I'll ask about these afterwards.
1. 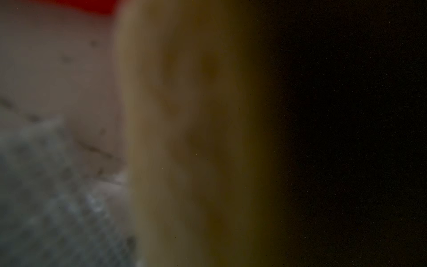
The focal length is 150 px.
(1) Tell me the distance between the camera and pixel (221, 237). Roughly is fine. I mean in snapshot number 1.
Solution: roughly 44 millimetres
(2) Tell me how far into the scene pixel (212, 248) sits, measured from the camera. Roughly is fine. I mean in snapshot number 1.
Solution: roughly 45 millimetres
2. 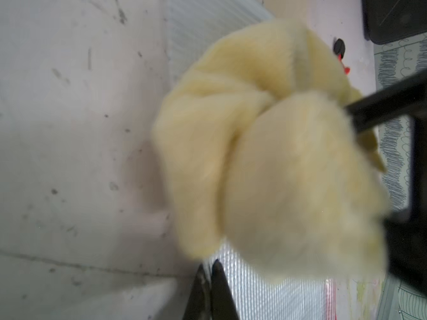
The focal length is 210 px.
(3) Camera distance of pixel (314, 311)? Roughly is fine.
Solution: roughly 178 millimetres
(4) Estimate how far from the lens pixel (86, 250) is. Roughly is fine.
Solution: roughly 64 millimetres
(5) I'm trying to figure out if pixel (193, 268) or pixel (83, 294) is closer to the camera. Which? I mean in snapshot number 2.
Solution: pixel (83, 294)
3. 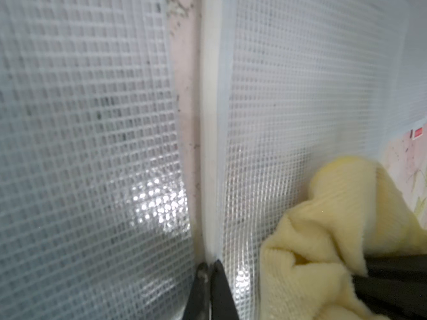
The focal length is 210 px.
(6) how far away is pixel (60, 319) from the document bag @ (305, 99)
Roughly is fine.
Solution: roughly 121 millimetres
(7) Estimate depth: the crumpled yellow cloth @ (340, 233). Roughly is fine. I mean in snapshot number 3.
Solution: roughly 100 millimetres
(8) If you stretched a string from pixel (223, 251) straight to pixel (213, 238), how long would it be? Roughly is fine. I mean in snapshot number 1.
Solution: roughly 5 millimetres
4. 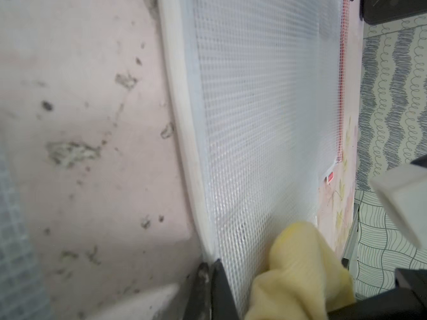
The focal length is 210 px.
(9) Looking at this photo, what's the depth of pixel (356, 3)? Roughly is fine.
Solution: roughly 337 millimetres
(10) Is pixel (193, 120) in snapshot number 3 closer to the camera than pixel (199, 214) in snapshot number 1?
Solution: no
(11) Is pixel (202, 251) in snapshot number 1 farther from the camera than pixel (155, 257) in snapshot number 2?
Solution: no
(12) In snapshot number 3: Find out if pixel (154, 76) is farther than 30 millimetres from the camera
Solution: yes
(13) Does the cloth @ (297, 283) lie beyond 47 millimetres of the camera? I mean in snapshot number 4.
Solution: yes
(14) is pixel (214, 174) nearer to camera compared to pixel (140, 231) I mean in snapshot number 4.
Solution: no
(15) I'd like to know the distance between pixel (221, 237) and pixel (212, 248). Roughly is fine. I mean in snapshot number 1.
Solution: roughly 4 millimetres
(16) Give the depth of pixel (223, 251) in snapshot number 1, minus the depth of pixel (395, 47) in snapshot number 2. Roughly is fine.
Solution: -351 millimetres
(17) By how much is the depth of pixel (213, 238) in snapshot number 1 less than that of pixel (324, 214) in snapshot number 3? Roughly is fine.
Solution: 56 millimetres
